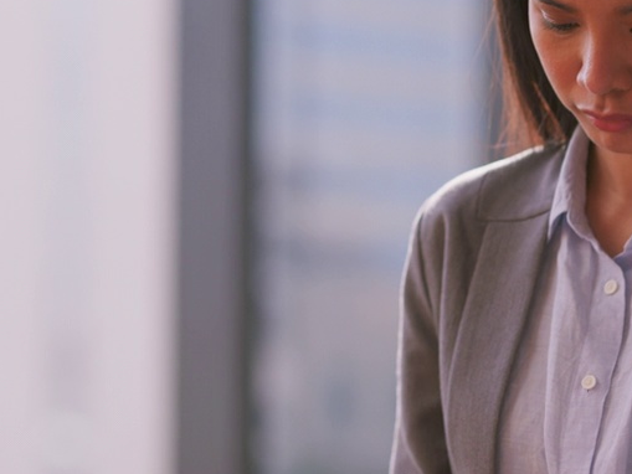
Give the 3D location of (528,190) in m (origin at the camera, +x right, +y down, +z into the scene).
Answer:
(0.22, -0.05, 1.56)

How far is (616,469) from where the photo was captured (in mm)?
1326

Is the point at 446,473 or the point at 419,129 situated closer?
the point at 446,473

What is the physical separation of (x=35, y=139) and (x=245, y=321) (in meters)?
1.30

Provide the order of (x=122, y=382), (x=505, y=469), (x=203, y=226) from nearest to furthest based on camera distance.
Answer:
(x=505, y=469) → (x=203, y=226) → (x=122, y=382)

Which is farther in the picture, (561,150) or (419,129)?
(419,129)

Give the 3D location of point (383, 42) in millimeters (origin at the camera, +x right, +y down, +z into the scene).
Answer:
(173, -503, 3809)

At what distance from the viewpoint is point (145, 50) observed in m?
3.82

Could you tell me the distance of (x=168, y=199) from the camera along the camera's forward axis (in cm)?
362

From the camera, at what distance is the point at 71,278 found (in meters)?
4.45

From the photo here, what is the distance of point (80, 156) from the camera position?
434 cm

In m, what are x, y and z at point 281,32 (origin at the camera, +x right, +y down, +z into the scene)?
(-0.09, -0.52, 3.74)

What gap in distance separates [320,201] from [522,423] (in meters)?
2.38

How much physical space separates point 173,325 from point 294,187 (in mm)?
481

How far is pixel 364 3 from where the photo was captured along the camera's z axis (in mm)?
3821

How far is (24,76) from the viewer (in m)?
4.40

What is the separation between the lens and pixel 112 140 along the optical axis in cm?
400

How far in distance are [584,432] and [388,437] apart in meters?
2.42

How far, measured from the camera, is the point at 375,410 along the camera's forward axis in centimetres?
378

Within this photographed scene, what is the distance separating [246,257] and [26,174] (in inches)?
47.5

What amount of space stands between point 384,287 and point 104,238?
0.86 metres

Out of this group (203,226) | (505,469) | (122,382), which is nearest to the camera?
(505,469)
